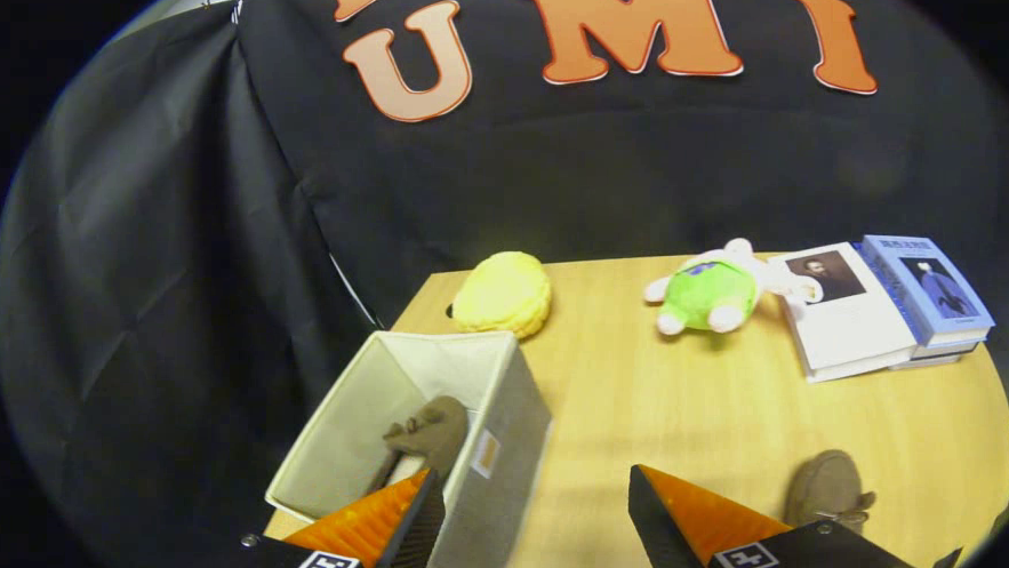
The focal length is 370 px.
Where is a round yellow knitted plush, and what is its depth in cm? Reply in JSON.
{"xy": [503, 294], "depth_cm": 54.2}
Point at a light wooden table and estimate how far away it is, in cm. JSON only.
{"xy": [659, 408], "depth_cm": 43.3}
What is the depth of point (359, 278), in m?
0.987
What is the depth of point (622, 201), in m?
0.693
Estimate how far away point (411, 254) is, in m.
0.955
